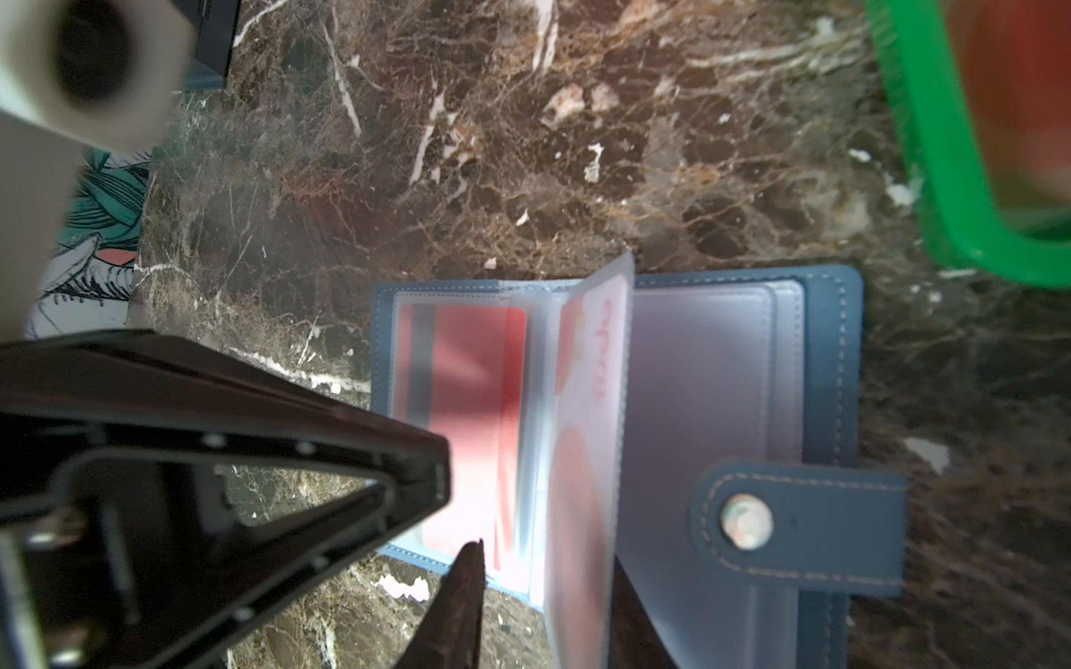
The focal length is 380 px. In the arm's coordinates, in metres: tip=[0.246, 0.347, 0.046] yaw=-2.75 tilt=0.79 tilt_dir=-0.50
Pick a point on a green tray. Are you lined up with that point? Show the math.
Green tray: pixel (968, 238)
Where the gripper would land, going straight down: (586, 521)
Gap right in the picture ≈ 0.079 m
Gap up in the picture ≈ 0.060 m
Picture right, in the arm's axes = (cos(yaw), sin(yaw)) = (cos(-2.75), sin(-2.75)) = (-0.924, -0.382)
Picture up, in the arm's axes = (-sin(yaw), cos(yaw)) = (0.382, -0.924)
Move = gap right * picture right + gap up * picture up = 0.079 * (-0.924, -0.382) + 0.060 * (0.382, -0.924) = (-0.050, -0.086) m
New position = tip + move = (0.246, 0.347) + (-0.050, -0.086) = (0.196, 0.261) m
Distance to move = sqrt((-0.050)^2 + (-0.086)^2) = 0.099 m
Lined up (within 0.02 m)? 0.099 >= 0.02, so no
